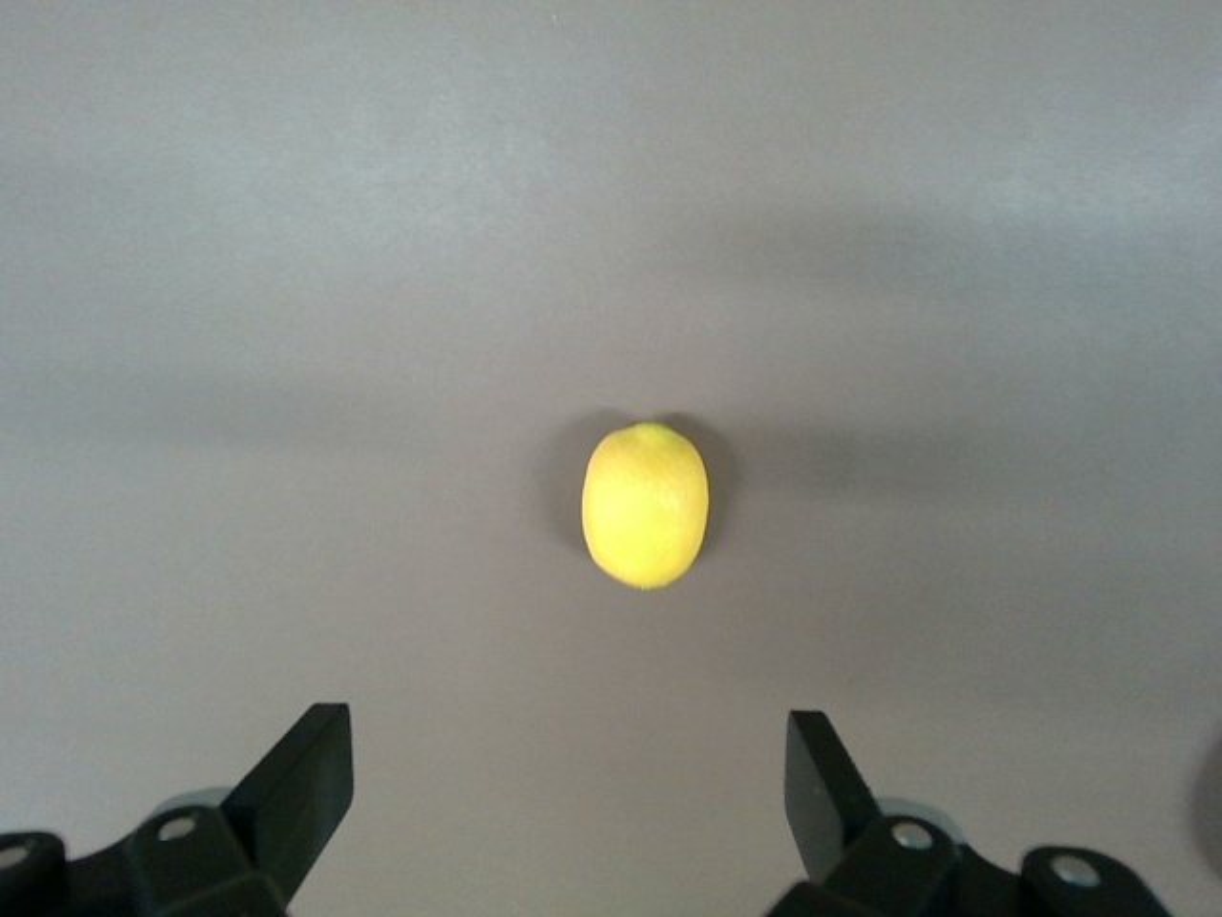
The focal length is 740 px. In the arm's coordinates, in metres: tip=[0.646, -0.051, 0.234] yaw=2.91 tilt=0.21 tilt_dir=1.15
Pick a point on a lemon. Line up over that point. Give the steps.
Lemon: at (646, 507)
Spot straight below the gripper: (611, 481)
Gap right in the image: about 0.017 m
Gap up in the image: about -0.010 m
Image right, in the arm's axes = (cos(yaw), sin(yaw)) = (cos(2.91), sin(2.91)) = (-0.973, 0.230)
Image up, in the arm's axes = (-sin(yaw), cos(yaw)) = (-0.230, -0.973)
Move = gap right * image right + gap up * image up = 0.017 * (-0.973, 0.230) + (-0.010) * (-0.230, -0.973) = (-0.014, 0.014) m
Target = tip + move = (0.646, -0.051) + (-0.014, 0.014) = (0.632, -0.037) m
Length of the move = sqrt((-0.014)^2 + 0.014^2) = 0.01980 m
Lined up before moving (within 0.02 m)? 0.01980 < 0.02, so yes
